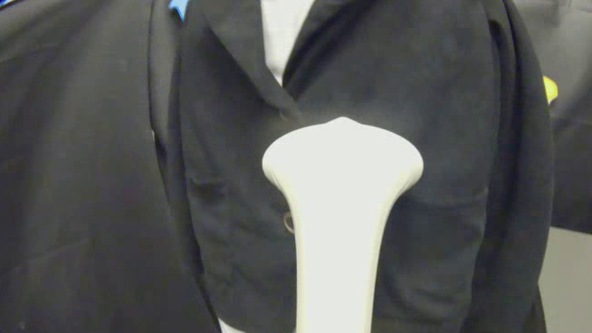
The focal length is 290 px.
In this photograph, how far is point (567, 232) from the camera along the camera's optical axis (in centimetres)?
32.4

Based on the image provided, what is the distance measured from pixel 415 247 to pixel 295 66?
0.224 metres

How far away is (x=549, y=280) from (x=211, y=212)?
424 mm

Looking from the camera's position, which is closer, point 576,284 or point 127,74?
point 576,284

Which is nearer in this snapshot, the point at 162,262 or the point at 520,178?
the point at 520,178

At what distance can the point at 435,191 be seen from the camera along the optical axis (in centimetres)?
22.0

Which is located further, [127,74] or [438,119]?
[127,74]

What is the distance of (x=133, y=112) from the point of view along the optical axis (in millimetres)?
885

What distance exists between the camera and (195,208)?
0.357 m

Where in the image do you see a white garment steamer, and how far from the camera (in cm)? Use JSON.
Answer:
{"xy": [334, 260], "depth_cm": 12.5}

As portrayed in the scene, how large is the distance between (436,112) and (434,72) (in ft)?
0.137

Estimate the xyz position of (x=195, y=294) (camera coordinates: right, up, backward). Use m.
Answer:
(-0.443, -0.581, -1.057)

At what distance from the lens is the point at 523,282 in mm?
196

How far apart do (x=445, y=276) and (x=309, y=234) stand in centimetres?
16.2

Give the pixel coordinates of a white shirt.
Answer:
(289,11)

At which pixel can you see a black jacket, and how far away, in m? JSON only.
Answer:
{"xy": [399, 97], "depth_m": 0.231}

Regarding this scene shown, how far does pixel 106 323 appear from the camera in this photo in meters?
0.732

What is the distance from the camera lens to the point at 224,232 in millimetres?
332

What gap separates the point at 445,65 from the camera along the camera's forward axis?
214mm

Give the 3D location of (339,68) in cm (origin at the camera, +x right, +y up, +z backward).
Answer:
(3.6, 10.5, -25.1)
